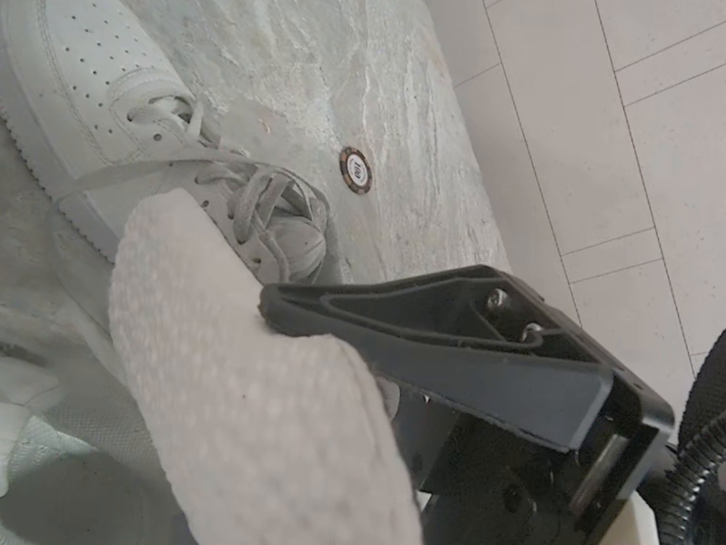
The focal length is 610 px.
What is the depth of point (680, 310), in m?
0.769
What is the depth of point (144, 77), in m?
0.307
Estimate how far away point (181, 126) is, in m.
0.306
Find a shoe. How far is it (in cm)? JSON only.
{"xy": [105, 117], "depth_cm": 29.5}
